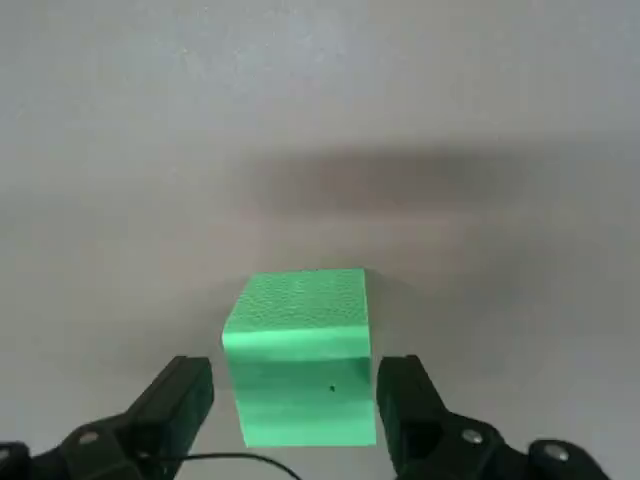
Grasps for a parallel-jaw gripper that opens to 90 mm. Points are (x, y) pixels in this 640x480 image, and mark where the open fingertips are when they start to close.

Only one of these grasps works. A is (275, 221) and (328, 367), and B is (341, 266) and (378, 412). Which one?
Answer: B

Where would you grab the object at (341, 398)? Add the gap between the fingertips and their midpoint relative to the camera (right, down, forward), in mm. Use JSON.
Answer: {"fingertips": [[230, 273], [396, 359]], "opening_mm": 90, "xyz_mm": [-3, 35, 184]}

